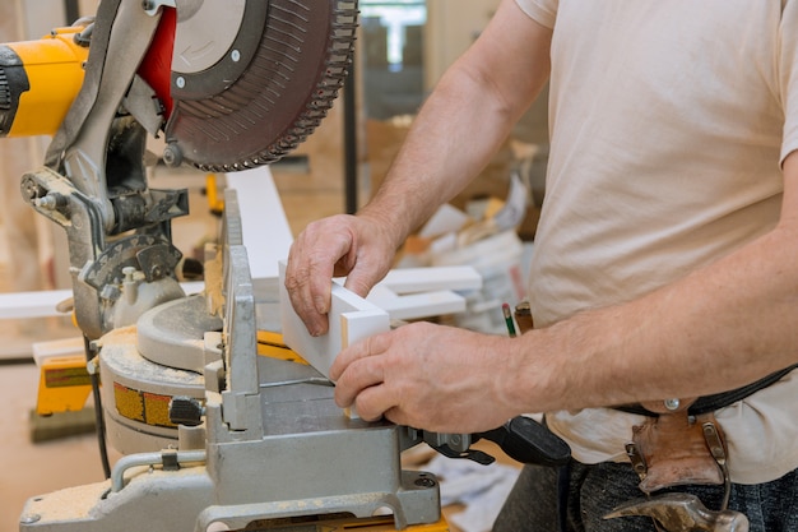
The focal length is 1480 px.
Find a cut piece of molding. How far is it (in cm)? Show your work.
Location: (340, 329)
Opposite edges: (283, 331), (389, 319)
Apparent size = √((389 - 283)² + (331 - 319)²) = 107 px
Actual size ≈ 9.5 cm
Depth = focal length · actual size / apparent size = 1480 · 9.5 / 107 = 131.4 cm
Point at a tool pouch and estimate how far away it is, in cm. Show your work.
Location: (676, 449)
Opposite edges: (627, 447), (724, 450)
Apparent size = √((724 - 627)² + (450 - 447)²) = 97 px
Actual size ≈ 8.8 cm
Depth = focal length · actual size / apparent size = 1480 · 8.8 / 97 = 134.3 cm
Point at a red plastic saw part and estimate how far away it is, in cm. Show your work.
Location: (161, 60)
Opposite edges: (165, 8), (165, 118)
Apparent size = 118 - 8 = 110 px
Actual size ≈ 10.7 cm
Depth = focal length · actual size / apparent size = 1480 · 10.7 / 110 = 144.0 cm
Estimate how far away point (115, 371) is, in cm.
141.2
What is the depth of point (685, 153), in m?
1.33
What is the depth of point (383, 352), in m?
1.24
